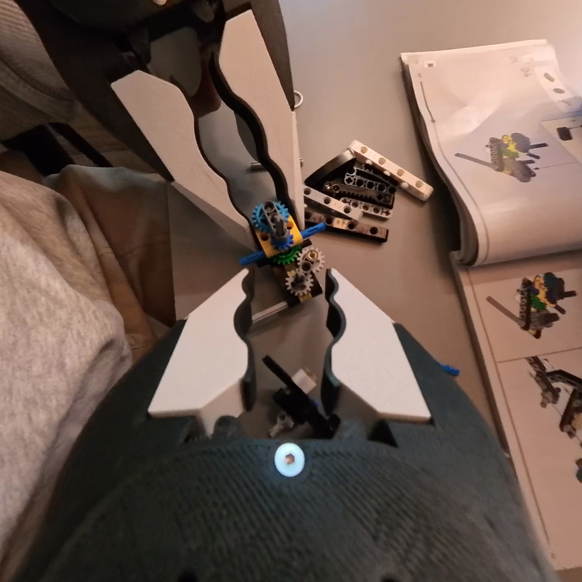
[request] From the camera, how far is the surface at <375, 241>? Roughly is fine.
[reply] 18 centimeters.
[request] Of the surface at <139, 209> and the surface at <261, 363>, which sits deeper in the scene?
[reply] The surface at <139, 209>.
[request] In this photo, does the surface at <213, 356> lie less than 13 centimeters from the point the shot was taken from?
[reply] Yep.
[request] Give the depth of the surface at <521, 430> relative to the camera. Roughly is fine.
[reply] 15 centimeters.
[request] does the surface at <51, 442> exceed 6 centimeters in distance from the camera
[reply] Yep.
